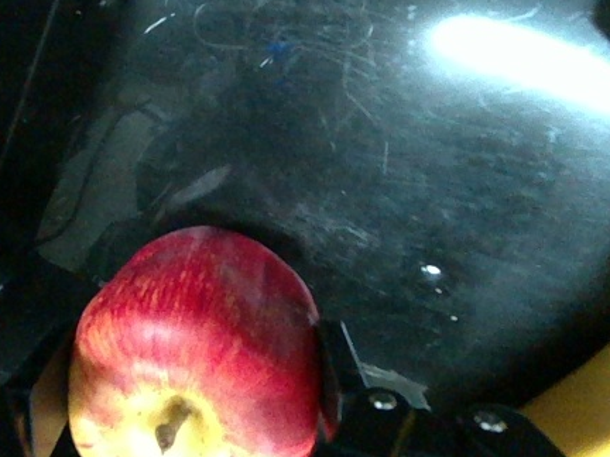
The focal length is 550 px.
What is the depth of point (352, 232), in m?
0.180
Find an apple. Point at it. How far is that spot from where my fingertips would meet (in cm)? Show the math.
Where the fingertips would meet: pixel (197, 365), depth ≈ 16.4 cm
Apple: pixel (195, 366), depth ≈ 12.6 cm
Ahead = object depth - fingertip depth = 12.6 - 16.4 = -3.8 cm
Right of the fingertips ≈ 0.2 cm
Down from the fingertips ≈ -1.4 cm
Distance = sqrt(ahead^2 + right^2 + down^2) = sqrt((-3.8)^2 + 0.2^2 + (-1.4)^2) = 4.1 cm
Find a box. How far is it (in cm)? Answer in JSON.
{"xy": [339, 96], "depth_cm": 17.1}
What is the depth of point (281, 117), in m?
0.174
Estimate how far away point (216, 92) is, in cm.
17.5
